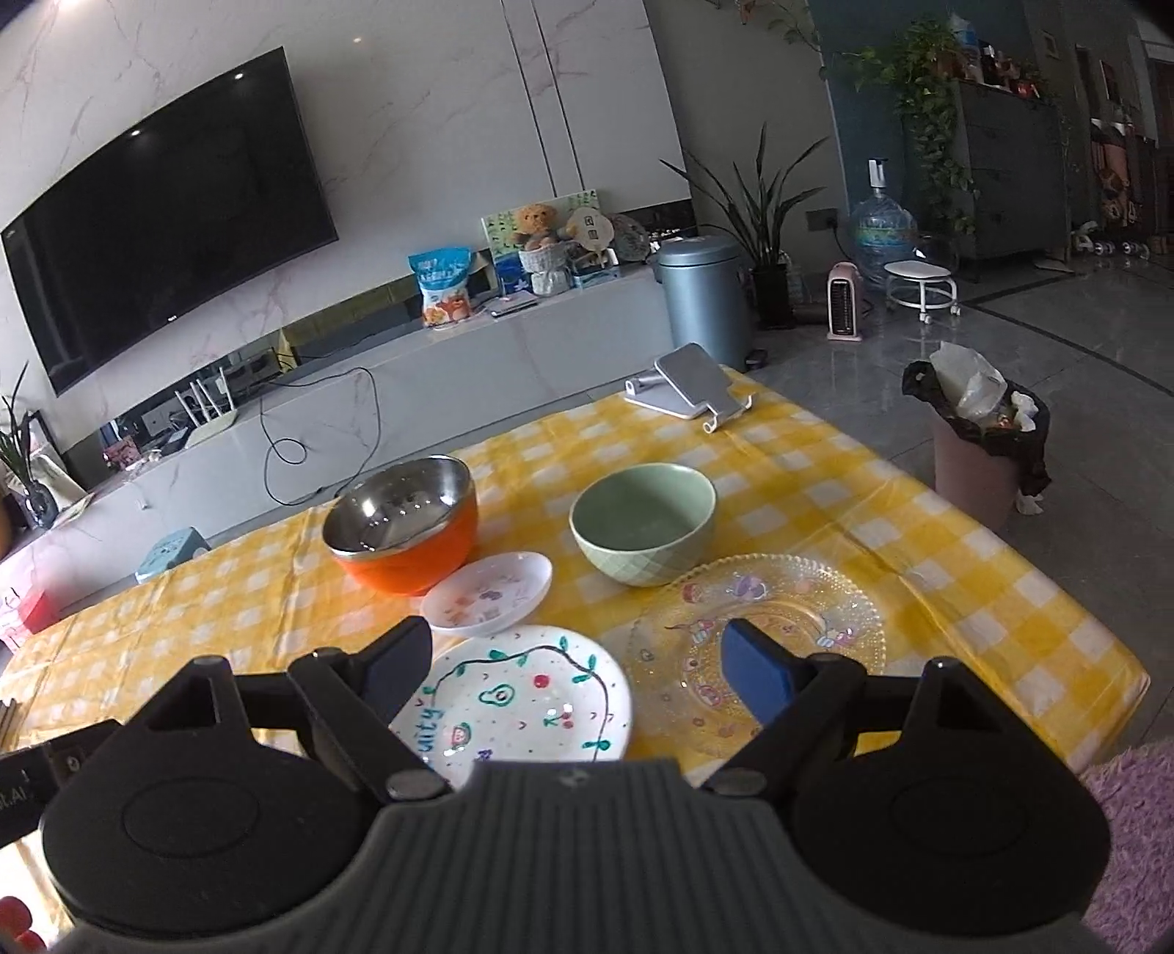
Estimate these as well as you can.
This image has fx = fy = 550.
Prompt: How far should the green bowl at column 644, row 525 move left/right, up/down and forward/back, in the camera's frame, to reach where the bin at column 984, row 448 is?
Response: 571 millimetres to the right, 92 millimetres up, 278 millimetres forward

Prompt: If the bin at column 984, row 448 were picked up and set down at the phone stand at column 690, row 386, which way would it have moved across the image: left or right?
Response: Left

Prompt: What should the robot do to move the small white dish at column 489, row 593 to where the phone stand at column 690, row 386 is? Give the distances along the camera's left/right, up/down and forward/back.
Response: 174 millimetres to the right, 177 millimetres up, 138 millimetres forward

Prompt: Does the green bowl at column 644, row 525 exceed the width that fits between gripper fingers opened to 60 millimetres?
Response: Yes

